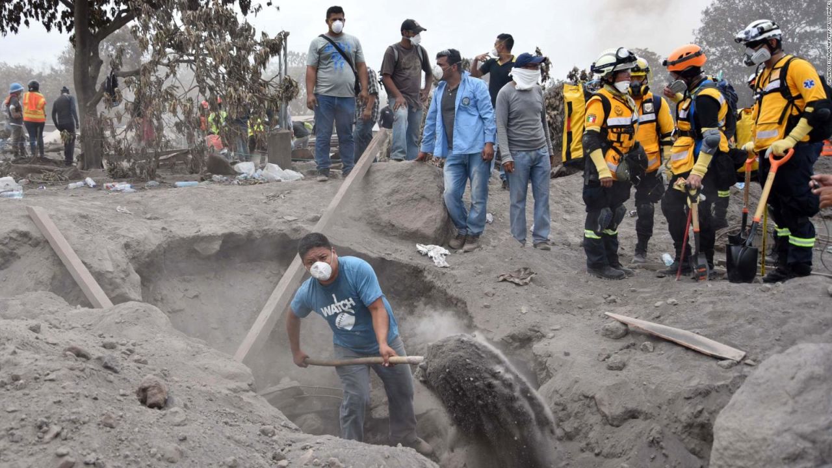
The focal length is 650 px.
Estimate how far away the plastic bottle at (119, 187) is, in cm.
807.8
